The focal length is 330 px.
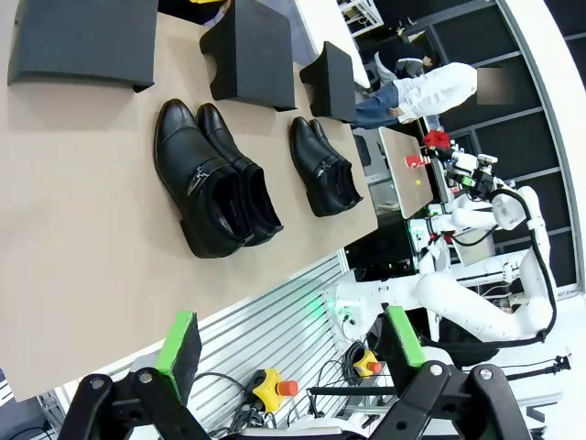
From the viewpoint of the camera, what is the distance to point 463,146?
14.293 feet

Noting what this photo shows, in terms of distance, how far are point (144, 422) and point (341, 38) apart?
1.758 metres

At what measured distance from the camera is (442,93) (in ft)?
7.143

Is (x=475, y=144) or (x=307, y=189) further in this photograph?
(x=475, y=144)

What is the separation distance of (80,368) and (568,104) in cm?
486.1

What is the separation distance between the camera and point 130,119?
46.2cm

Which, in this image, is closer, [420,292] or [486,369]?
[486,369]

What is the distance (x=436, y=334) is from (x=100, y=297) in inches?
89.41

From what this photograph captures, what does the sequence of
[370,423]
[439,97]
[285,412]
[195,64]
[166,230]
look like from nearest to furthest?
[166,230], [195,64], [285,412], [370,423], [439,97]

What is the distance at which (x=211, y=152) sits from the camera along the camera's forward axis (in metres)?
0.494

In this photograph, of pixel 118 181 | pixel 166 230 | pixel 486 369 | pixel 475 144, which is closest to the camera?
pixel 486 369

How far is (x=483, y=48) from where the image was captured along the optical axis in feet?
11.951

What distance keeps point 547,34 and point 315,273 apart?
14.769ft

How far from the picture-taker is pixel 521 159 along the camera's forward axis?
385.0 cm

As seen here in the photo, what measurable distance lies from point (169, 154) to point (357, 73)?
1.409 meters

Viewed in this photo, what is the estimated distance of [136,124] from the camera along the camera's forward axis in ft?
1.543

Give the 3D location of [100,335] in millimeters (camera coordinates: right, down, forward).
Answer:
(-245, 141, 360)

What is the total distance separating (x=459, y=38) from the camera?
381.2 cm

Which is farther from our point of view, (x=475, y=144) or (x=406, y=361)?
(x=475, y=144)

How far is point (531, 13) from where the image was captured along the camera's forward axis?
9.404ft

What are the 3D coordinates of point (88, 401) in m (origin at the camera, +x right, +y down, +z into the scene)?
(-0.064, 0.055, 0.080)

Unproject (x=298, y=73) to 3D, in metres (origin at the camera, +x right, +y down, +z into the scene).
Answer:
(0.022, -0.477, 0.977)

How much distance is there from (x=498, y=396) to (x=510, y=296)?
18.073 ft
